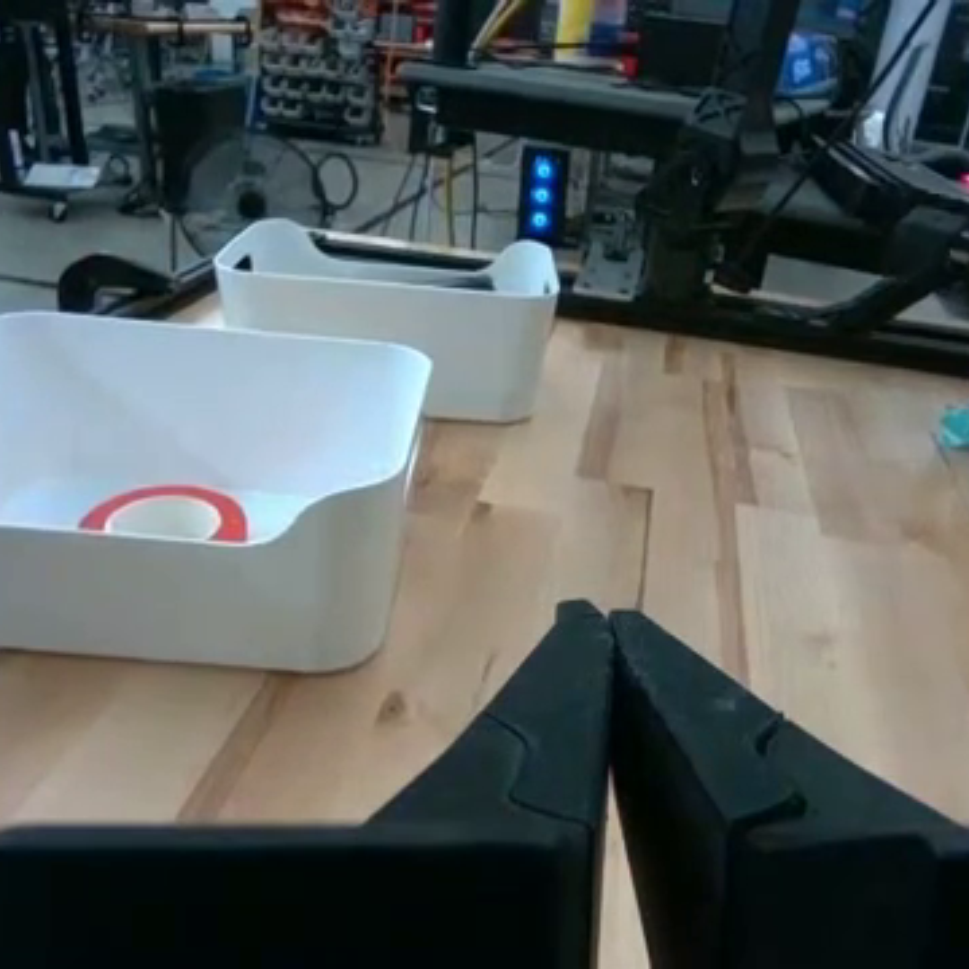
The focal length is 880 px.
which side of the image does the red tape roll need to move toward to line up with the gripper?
right

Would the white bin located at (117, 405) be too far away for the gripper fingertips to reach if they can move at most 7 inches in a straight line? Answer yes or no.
yes

